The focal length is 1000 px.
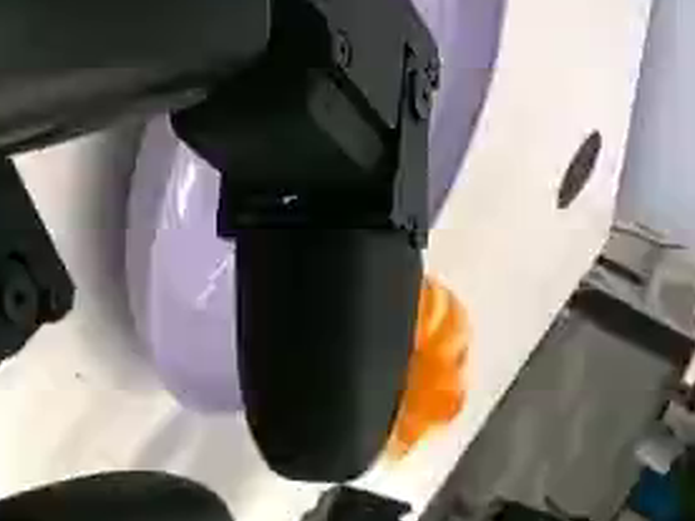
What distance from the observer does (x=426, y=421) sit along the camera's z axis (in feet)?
1.72

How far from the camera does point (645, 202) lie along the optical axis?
2.813ft

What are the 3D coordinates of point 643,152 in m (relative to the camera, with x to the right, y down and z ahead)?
(0.233, -0.085, 0.809)

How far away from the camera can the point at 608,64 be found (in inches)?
26.04

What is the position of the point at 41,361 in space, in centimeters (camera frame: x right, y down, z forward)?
(-8.8, 2.9, 27.9)

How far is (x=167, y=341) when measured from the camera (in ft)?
1.02

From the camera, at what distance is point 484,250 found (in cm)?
60.8

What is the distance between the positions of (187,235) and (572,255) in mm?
578

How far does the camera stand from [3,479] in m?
0.29

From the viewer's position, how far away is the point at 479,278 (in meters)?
0.63

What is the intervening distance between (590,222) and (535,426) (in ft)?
9.88

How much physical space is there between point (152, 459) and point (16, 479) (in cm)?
7.4

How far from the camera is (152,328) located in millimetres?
283

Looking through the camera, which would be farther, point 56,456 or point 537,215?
point 537,215

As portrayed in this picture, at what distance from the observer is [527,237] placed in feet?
2.25

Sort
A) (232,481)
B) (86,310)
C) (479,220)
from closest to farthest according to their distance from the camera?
(86,310) < (232,481) < (479,220)

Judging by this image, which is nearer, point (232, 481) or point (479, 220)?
point (232, 481)

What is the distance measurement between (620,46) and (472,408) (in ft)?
0.95

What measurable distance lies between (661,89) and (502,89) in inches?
10.79

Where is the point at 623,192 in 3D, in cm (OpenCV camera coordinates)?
(23.3, -5.7, 86.6)

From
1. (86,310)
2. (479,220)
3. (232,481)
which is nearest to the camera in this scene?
(86,310)

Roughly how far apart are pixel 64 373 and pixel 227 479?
0.15m
